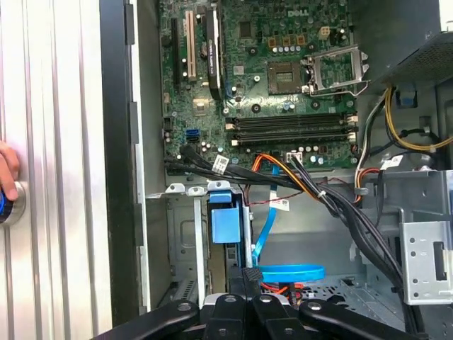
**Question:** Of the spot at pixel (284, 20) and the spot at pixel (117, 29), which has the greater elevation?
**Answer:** The spot at pixel (117, 29).

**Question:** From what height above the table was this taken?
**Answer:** About 372 mm.

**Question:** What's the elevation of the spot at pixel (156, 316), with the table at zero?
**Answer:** About 268 mm.

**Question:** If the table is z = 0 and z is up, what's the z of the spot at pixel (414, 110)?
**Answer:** About 0 mm.

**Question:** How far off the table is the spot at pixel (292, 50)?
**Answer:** About 20 mm.

